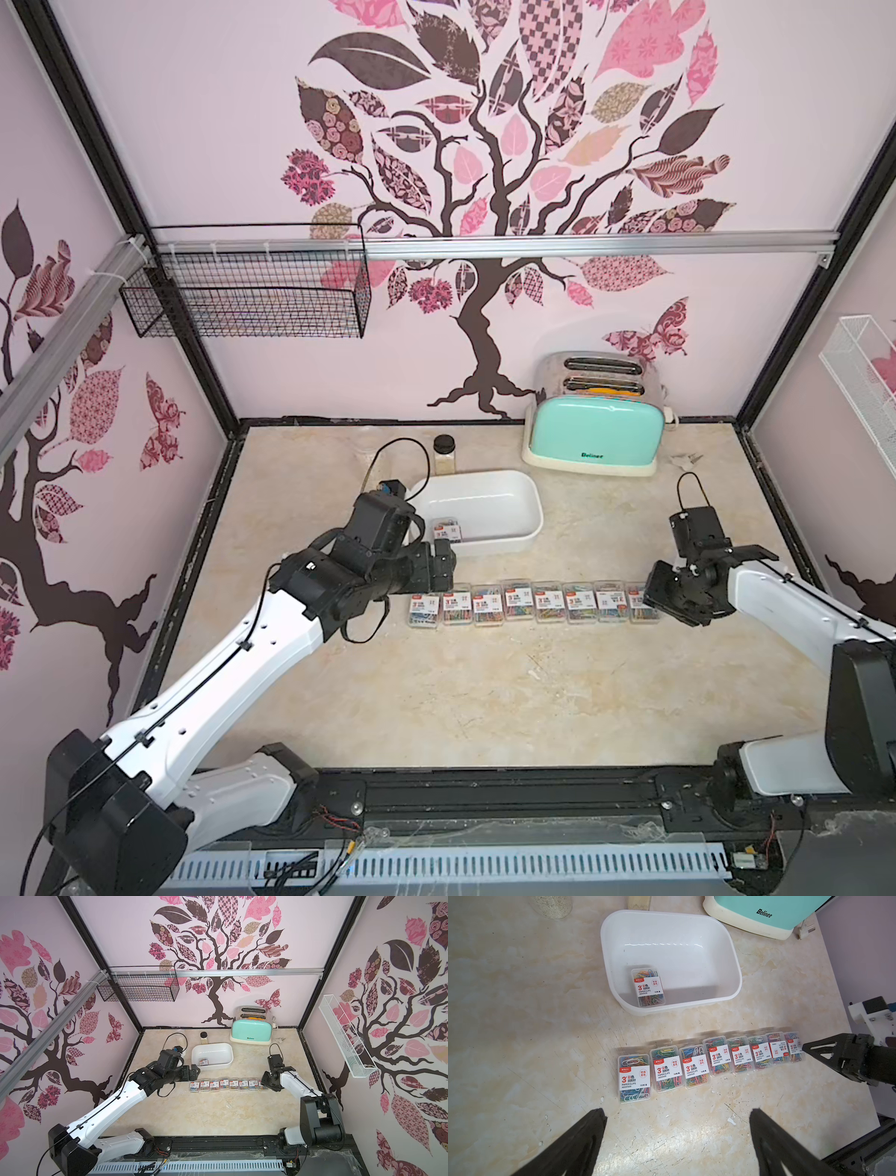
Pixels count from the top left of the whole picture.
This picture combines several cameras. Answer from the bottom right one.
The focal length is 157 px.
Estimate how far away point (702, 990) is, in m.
0.34
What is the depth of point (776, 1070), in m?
0.36
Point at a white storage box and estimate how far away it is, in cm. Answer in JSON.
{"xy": [733, 969], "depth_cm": 31.2}
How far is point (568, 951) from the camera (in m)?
0.27
